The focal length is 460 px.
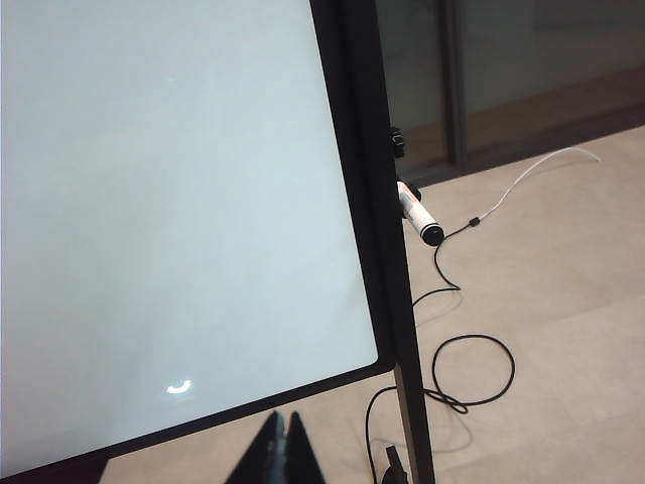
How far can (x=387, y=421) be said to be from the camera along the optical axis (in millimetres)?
1178

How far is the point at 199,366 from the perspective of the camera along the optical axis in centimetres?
41.5

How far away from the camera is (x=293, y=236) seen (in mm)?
368

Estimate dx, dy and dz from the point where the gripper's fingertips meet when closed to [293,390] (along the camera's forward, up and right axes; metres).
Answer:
(0.361, -0.112, -0.025)

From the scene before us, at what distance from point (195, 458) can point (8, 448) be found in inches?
34.76

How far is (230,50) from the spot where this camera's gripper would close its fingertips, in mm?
255

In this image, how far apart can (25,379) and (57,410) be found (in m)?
0.044

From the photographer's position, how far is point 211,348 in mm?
408

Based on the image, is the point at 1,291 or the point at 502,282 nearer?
the point at 1,291

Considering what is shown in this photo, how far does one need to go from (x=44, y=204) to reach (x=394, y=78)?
65.12 inches

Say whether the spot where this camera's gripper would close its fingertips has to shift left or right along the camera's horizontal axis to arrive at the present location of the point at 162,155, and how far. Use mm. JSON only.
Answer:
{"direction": "left", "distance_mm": 104}

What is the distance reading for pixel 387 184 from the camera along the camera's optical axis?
337mm

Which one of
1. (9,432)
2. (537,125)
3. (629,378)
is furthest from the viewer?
(537,125)

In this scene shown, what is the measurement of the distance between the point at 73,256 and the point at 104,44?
0.499 feet

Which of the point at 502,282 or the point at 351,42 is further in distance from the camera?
the point at 502,282

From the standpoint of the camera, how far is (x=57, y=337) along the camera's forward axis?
0.368m

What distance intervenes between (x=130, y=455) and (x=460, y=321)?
1017mm

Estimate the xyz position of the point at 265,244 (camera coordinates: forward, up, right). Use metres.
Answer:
(0.366, -0.003, -0.050)

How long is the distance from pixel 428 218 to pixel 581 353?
112.5cm

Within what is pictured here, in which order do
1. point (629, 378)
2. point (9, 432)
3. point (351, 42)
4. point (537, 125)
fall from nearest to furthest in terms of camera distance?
point (351, 42), point (9, 432), point (629, 378), point (537, 125)

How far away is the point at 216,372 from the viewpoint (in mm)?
423

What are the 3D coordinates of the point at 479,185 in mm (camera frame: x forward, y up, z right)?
(2035, 246, 669)

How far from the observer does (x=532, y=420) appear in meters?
1.102

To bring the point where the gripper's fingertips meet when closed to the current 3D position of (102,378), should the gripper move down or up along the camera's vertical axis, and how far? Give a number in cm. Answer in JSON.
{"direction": "down", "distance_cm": 8.2}

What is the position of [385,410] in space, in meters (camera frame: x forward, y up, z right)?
(1.205, -0.446, 0.150)

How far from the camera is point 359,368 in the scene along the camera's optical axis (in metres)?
0.461

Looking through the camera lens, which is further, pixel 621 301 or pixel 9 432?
pixel 621 301
